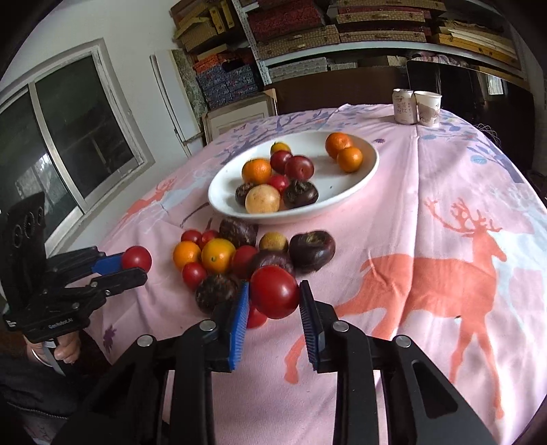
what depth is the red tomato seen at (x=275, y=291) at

About 11.4 cm from the camera.

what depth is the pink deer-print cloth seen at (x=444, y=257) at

About 14.4 cm from the camera.

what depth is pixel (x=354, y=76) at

About 91.6 cm from the camera.

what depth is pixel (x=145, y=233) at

About 33.9 cm from the camera.

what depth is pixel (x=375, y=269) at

About 16.5 cm from the camera.

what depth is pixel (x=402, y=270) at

About 15.3 cm from the camera.

